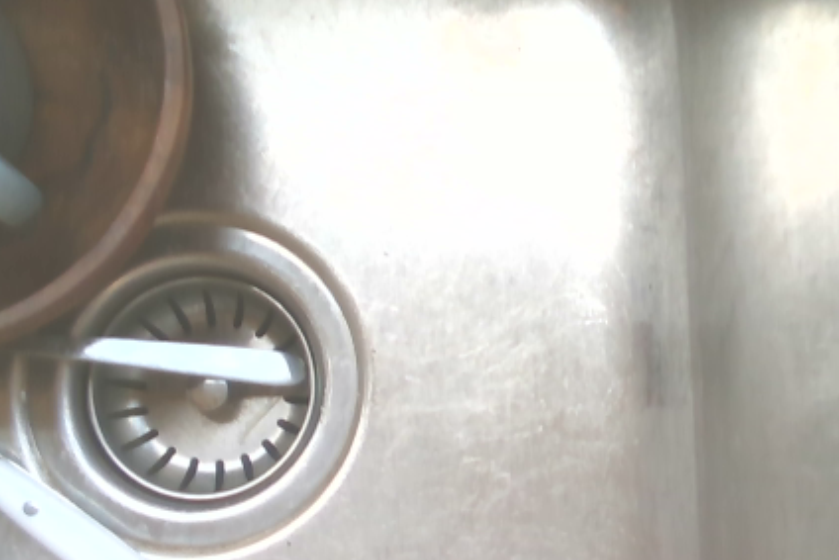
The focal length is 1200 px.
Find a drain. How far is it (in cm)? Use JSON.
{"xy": [192, 438], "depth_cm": 42.0}
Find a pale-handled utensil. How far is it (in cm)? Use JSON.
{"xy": [222, 363], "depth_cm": 41.5}
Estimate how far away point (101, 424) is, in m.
0.418
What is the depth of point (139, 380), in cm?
42.1
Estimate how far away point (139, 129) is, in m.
0.407
